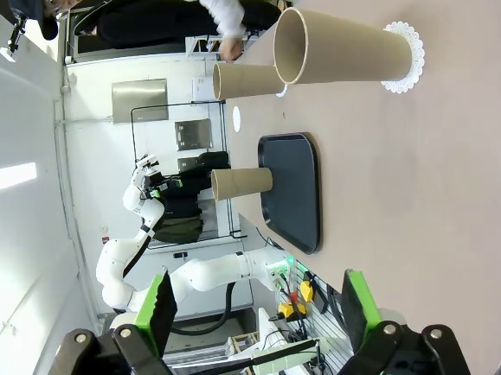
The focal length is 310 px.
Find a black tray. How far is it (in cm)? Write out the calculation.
Pixel: (292, 212)
Endpoints: (286, 134), (293, 245)
Apparent size = sqrt((293 - 286)^2 + (245 - 134)^2) = 111 px
Real size: about 26.3 cm
Depth = focal length * real size / apparent size = 310 * 26.3 / 111 = 73.5 cm
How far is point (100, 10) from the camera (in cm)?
199.6
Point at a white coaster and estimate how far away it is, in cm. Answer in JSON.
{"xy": [401, 28], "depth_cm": 33.4}
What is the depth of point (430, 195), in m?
0.34
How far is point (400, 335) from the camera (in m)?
0.09
